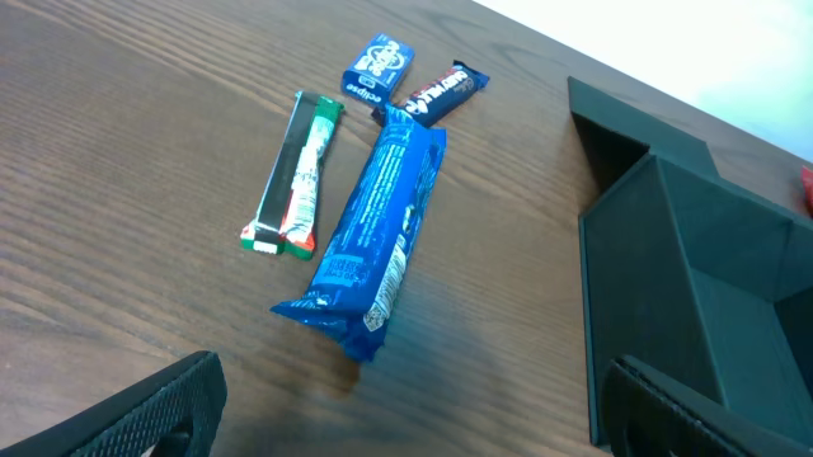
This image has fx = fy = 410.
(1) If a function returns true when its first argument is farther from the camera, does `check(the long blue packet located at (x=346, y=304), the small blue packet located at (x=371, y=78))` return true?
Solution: No.
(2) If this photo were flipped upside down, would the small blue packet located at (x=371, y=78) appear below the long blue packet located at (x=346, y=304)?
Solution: Yes.
